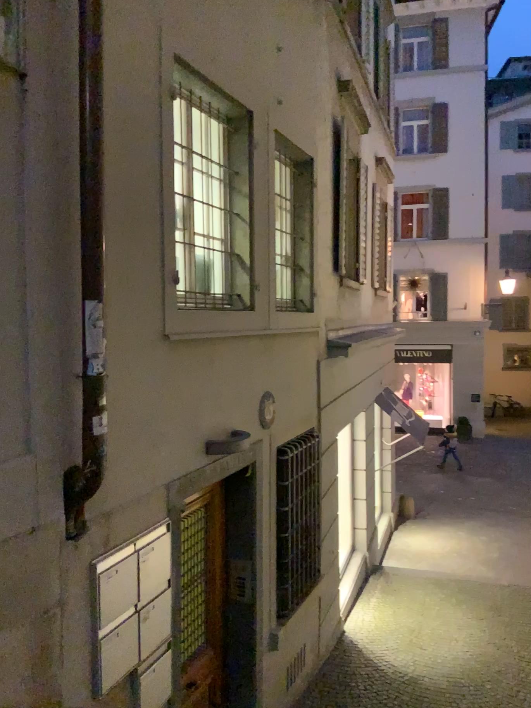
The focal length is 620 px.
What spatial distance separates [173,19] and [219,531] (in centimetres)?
325

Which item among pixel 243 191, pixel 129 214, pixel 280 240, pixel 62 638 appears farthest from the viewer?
pixel 280 240

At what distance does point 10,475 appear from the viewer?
7.53ft

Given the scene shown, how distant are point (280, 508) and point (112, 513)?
7.42 feet

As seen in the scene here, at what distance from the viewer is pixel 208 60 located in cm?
368

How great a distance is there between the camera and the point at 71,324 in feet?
8.37

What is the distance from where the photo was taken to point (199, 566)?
4.14 metres

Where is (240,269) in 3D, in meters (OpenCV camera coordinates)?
(-0.18, -0.60, 4.38)

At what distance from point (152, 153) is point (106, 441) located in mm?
1461

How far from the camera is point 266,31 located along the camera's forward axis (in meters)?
4.59

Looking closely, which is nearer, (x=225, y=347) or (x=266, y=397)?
(x=225, y=347)

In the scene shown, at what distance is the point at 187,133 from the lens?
374 centimetres

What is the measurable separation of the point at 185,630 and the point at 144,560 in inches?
43.6

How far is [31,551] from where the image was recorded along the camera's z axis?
94.3 inches

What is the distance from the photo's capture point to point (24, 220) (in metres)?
2.32

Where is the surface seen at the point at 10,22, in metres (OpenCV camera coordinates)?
(-0.93, -1.21, 2.22)

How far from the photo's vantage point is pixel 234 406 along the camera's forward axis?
4.13 meters

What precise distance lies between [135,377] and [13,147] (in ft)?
4.03

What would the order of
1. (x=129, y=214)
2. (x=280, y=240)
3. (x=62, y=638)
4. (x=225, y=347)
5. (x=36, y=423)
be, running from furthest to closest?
(x=280, y=240) > (x=225, y=347) > (x=129, y=214) > (x=62, y=638) > (x=36, y=423)

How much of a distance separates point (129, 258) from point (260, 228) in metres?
1.76

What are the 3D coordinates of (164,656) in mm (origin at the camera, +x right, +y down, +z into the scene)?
(-545, 1631, 3347)

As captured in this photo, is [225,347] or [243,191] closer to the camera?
[225,347]
